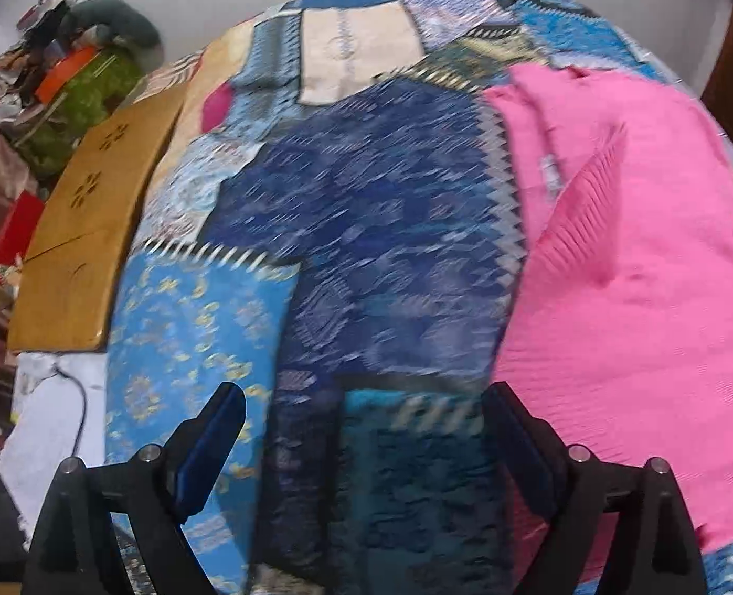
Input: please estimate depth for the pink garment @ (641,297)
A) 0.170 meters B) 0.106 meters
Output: B)
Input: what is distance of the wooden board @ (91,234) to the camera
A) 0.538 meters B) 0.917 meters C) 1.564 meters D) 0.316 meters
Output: D)
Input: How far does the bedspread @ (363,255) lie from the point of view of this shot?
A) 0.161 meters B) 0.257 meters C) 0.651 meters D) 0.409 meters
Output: A)
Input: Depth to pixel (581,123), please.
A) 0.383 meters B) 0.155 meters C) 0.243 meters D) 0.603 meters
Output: B)
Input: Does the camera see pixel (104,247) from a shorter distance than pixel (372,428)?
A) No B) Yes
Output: A)
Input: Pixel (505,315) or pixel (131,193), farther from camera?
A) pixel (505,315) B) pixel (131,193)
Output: B)
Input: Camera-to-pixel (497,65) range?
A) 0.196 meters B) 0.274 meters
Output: B)
